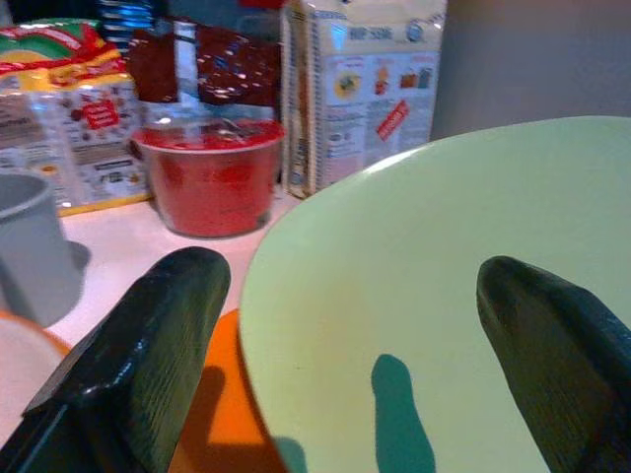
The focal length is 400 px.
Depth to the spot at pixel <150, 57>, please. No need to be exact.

0.38 meters

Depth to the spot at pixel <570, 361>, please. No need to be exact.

0.07 meters

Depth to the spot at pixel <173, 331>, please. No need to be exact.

0.07 meters

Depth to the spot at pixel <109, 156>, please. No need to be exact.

0.38 meters

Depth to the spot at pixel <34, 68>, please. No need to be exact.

0.35 meters

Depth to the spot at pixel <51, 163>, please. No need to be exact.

0.35 meters

